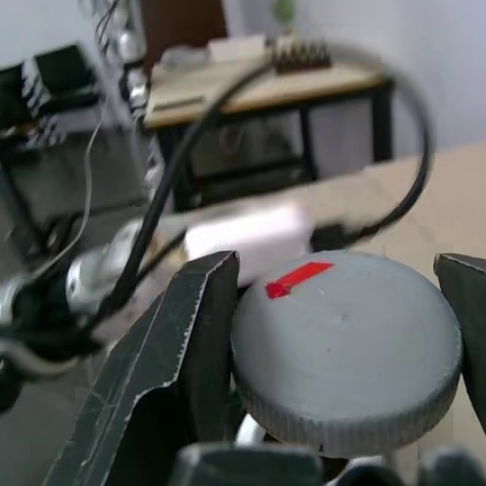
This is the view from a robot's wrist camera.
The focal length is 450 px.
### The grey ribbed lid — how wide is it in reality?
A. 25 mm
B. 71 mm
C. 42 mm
C

